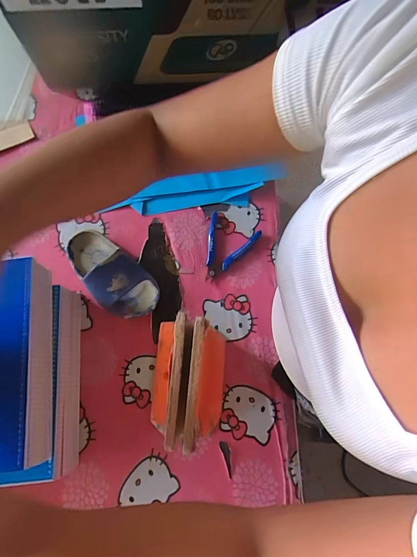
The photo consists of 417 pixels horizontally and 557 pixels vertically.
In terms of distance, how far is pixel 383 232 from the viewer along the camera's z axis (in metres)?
0.212

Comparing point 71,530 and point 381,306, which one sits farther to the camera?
point 71,530

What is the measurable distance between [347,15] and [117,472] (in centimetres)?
54.4

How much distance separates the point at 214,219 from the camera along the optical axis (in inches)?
22.27

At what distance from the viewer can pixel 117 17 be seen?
20.45 inches

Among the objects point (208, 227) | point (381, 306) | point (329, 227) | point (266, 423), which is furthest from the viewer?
point (208, 227)

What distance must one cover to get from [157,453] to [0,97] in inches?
38.05

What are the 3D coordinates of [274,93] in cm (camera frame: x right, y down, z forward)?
(4.9, -13.5, 23.6)

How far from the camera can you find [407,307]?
207 millimetres

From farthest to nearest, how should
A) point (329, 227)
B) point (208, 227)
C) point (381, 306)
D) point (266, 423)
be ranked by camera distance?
point (208, 227)
point (266, 423)
point (329, 227)
point (381, 306)

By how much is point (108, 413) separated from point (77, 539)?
0.755ft

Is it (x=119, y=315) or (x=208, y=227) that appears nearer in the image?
(x=119, y=315)

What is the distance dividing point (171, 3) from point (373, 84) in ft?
1.523

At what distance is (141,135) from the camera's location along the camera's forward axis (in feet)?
0.933

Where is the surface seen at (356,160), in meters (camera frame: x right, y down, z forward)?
(0.096, -0.077, 0.210)

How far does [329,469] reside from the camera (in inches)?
19.83

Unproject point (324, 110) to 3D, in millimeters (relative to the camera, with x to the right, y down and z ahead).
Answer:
(78, -114, 219)

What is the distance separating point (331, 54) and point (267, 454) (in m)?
0.466

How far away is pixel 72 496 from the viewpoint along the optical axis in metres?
0.446

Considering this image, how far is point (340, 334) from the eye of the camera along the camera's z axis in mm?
247

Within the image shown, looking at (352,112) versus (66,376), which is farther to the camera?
(66,376)

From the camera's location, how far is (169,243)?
550 millimetres

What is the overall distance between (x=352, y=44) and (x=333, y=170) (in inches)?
2.84
